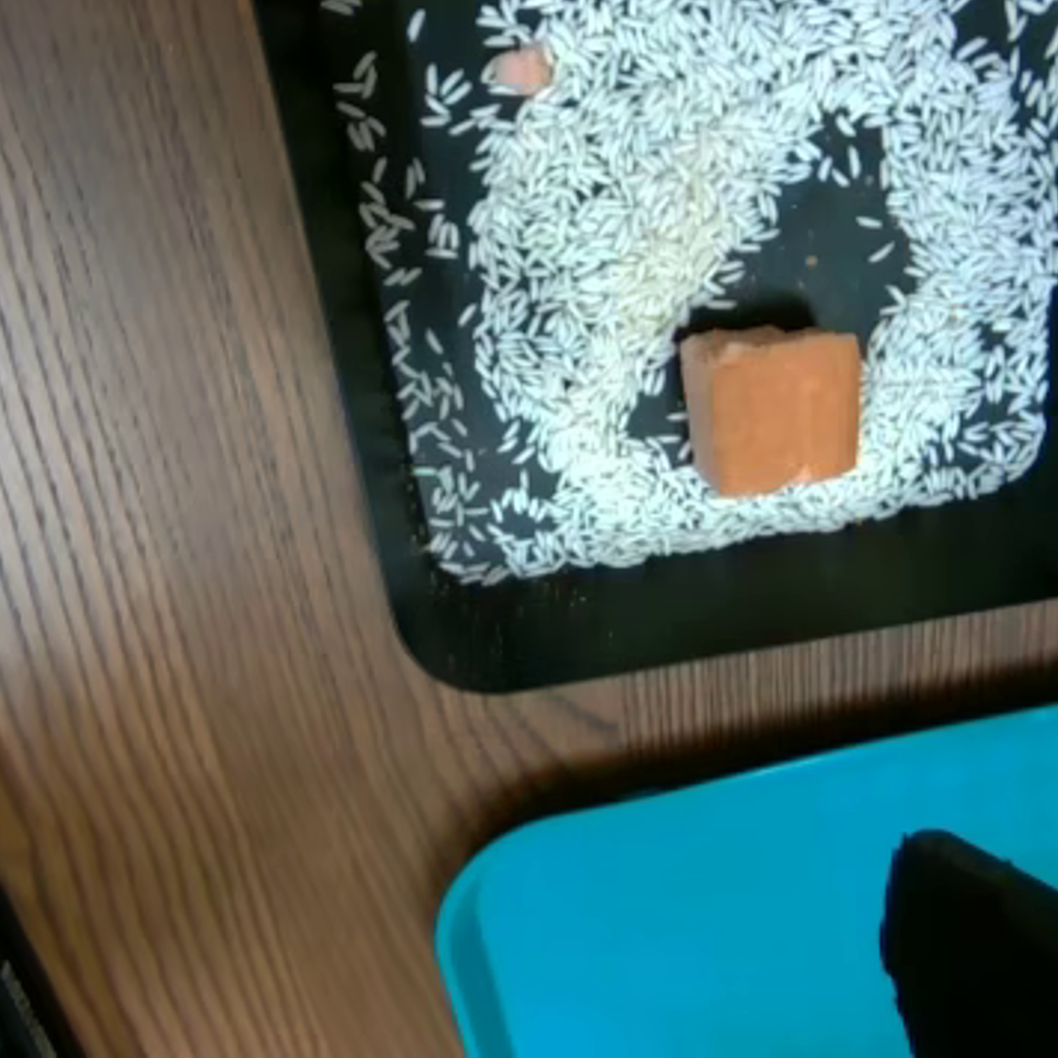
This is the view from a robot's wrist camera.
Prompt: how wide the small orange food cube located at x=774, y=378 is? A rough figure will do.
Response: 39 millimetres wide.

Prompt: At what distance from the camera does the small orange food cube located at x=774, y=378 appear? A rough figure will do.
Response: It's roughly 222 millimetres from the lens.

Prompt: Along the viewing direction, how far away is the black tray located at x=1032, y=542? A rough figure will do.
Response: Somewhere near 263 millimetres.

